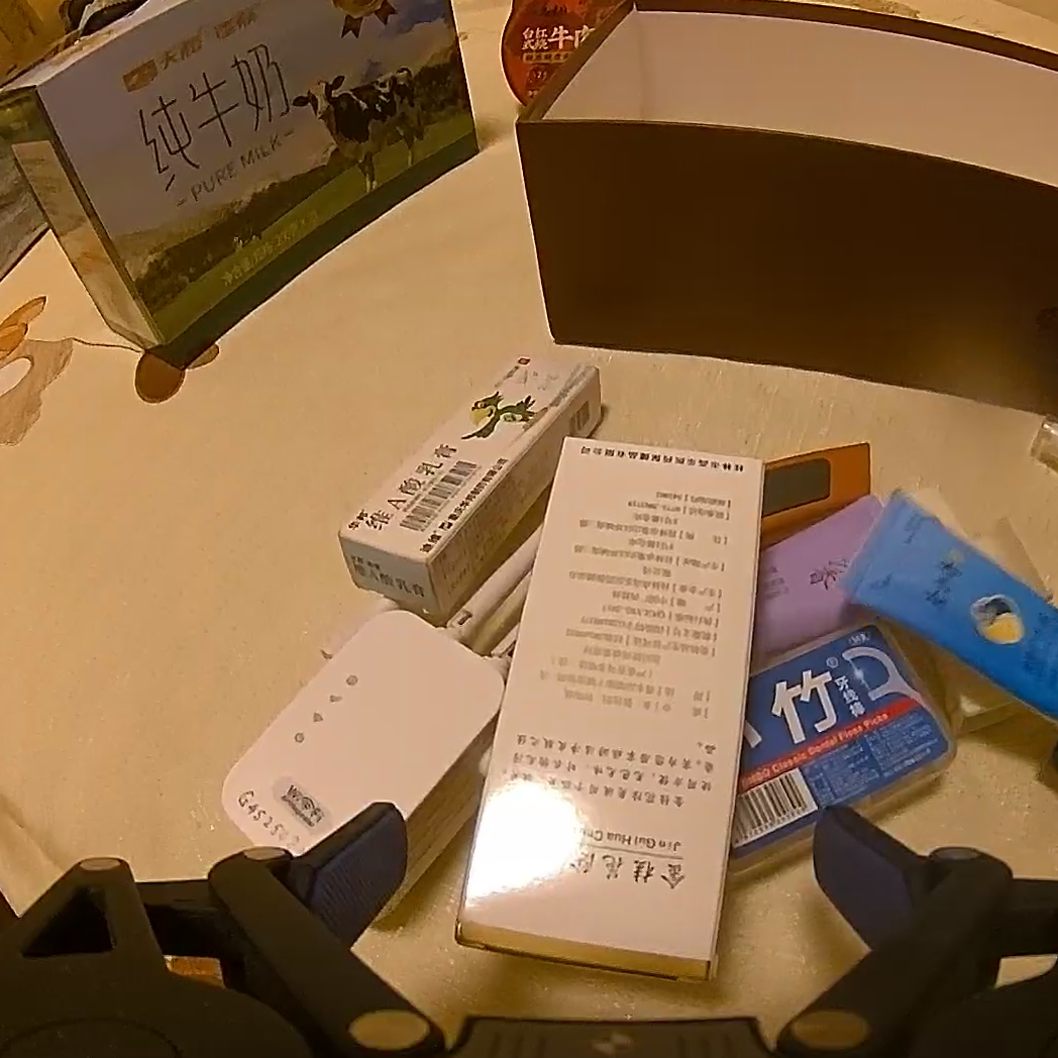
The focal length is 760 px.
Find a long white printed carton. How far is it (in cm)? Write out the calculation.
Position in the image: (625, 688)
Endpoints: (503, 692), (746, 723)
Apparent size = sqrt((746 - 503)**2 + (723 - 692)**2) = 245 px
Physical size ~ 5.9 cm
Depth = focal length * physical size / apparent size = 760 * 5.9 / 245 = 18.3 cm
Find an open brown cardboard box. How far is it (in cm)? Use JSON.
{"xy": [887, 284], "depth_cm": 27.1}
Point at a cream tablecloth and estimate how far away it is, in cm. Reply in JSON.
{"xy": [130, 556], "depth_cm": 30.6}
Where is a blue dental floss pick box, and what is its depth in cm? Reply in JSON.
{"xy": [837, 733], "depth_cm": 21.1}
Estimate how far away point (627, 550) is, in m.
0.198
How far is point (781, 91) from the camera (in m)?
0.392
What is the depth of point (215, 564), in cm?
29.8
